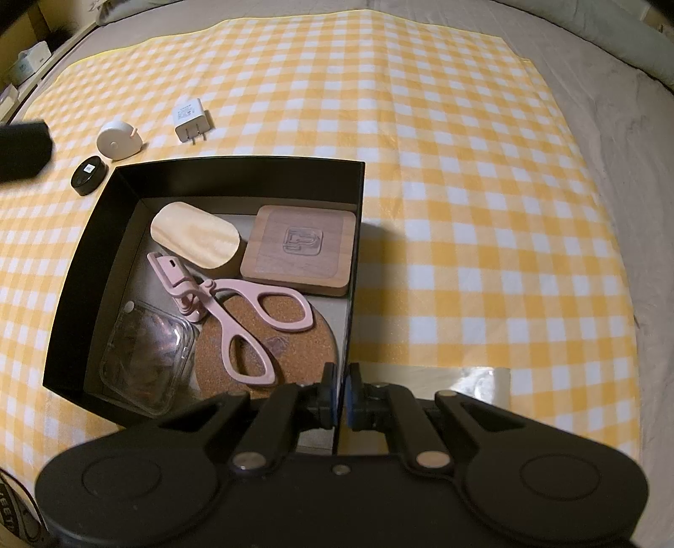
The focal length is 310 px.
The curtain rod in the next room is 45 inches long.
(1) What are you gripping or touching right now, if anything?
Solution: The side wall of the black box.
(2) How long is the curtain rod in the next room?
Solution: The curtain rod in the next room is 45 inches long.
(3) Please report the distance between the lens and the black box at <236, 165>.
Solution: 19.1 cm.
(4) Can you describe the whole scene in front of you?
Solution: An open box holding several small household items sits on a checked cloth spread over a grey fabric surface. A few small objects, including a white plug adapter, lie on the cloth beyond the box. The gripper is at the bottom of the view, by the near side of the box.
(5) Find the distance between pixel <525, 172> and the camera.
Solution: 26.7 cm.
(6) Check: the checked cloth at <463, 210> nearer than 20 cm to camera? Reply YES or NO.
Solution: NO.
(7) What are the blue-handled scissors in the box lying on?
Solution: The handles are pink, not blue; they lie partly on a round cork piece.
